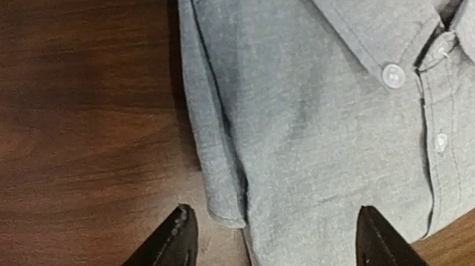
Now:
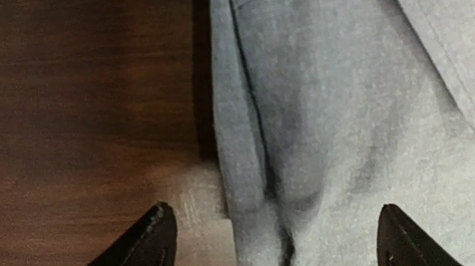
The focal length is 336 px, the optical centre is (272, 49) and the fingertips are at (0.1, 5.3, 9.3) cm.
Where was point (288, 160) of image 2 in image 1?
[234, 104]
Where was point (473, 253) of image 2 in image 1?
[413, 200]
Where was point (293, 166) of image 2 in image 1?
[238, 108]
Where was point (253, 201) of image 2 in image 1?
[213, 138]
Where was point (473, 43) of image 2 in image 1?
[370, 17]
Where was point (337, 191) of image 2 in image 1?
[280, 138]
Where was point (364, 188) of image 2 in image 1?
[301, 135]
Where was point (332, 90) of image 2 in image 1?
[262, 54]
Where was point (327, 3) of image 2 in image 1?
out of view
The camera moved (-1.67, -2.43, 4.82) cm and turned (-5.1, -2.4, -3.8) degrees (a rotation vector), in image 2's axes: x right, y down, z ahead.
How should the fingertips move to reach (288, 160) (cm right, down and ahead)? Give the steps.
Match in image 1: (234, 104)
Lens distortion: small
With the camera's turn undone = (234, 104) rotated by (5.1, 2.4, 3.8) degrees = (246, 71)
Shift in y = 71 - 160 = -89 px
Pixels from centre = 71 - 49 = 22 px
Depth = (focal length * move down - pixels from centre * move ahead) / shift = (336 * (-2.43) - 22 * 4.82) / (-89) = (-816.48 - 106.04) / (-89) = -922.52 / (-89) = 10.4 cm
Right of the camera ≈ 0.5 cm
Down from the camera ≈ 3.6 cm
From the fingertips = (right, down, depth) - fingertips = (0.5, 3.6, 10.4) - (0.1, 5.3, 9.3) = (0.4, -1.7, 1.1) cm
Would closing now pinch that exact spot? no
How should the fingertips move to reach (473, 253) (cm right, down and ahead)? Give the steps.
Match in image 1: (413, 200)
Lens distortion: too large to triangulate
Estimated depth ≈ 12.6 cm
Right of the camera ≈ 10.0 cm
Down from the camera ≈ 10.2 cm
From the fingertips = (right, down, depth) - fingertips = (10.0, 10.2, 12.6) - (0.1, 5.3, 9.3) = (9.9, 4.9, 3.3) cm
Would closing now pinch that exact spot? no
